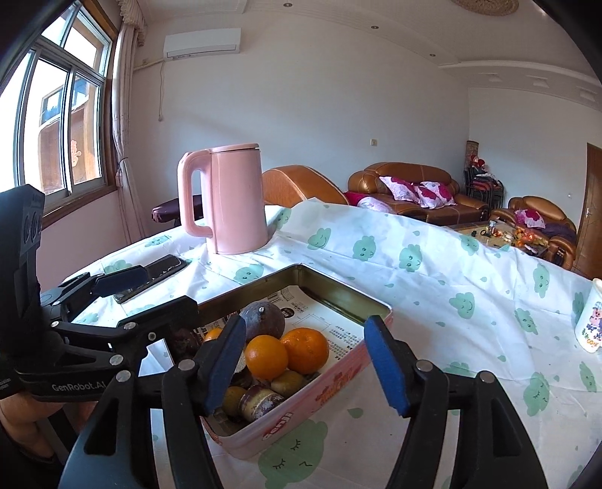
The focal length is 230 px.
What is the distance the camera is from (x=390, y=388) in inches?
2.91

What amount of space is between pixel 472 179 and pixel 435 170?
3.124ft

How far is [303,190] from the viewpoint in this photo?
52.17 inches

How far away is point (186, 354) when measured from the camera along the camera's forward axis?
19.0 centimetres

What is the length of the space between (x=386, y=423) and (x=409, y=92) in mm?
3782

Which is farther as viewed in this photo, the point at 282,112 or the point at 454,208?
the point at 454,208

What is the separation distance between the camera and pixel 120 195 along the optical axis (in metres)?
1.498

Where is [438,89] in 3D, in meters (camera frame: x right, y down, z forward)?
(2.263, -2.853, 2.582)

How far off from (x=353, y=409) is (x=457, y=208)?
320.6 cm

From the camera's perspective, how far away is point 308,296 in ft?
1.035

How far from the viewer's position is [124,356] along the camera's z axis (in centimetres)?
7.2

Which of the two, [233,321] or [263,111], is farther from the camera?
[263,111]

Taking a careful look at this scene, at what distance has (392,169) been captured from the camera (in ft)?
8.623

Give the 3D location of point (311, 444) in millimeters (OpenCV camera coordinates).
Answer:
(6, 144, 137)

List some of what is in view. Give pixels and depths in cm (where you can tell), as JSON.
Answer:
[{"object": "pink kettle", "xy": [226, 199], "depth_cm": 40.8}, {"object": "black phone", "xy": [158, 271], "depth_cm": 36.4}, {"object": "purple passion fruit", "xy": [263, 320], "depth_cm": 21.1}, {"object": "white printed mug", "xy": [595, 324]}, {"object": "pink rectangular tin", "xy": [339, 380], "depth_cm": 17.1}]

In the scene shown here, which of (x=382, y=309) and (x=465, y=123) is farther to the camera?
(x=465, y=123)

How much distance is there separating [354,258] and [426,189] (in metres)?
2.672

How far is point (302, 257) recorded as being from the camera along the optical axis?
1.352 ft
